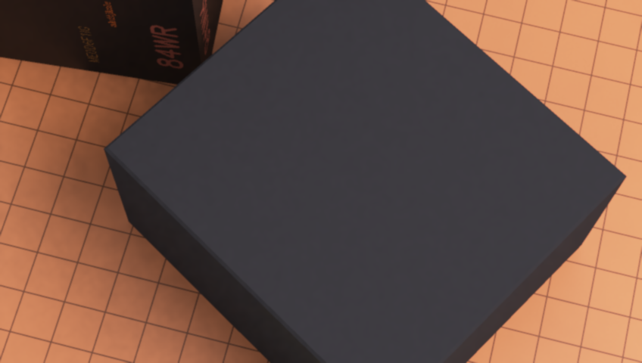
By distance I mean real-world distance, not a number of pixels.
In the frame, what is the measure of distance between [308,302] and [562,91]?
12.9 centimetres

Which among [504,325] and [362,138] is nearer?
[362,138]

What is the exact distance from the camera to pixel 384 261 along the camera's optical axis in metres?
0.329

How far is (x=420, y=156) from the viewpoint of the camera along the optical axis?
0.339 m

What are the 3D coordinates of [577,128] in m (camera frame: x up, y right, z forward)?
(0.016, 0.078, 0.406)

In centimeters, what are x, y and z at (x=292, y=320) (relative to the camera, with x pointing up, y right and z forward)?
(-3.3, -0.7, 32.3)

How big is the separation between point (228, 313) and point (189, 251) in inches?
1.21

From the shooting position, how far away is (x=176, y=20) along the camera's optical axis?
367 mm

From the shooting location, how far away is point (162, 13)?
1.198 ft

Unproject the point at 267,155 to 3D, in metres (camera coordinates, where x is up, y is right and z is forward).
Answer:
(0.007, -0.013, 0.338)

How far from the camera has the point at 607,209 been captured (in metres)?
0.397

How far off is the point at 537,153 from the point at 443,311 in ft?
0.159

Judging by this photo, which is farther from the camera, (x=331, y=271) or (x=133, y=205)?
(x=133, y=205)

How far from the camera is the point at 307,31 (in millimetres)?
351

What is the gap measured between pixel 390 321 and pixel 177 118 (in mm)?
75

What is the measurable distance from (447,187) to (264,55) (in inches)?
2.32

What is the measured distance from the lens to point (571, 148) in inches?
13.42

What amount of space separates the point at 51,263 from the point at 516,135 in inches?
5.52

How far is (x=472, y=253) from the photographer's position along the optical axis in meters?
0.330

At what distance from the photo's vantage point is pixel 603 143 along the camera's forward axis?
15.94 inches
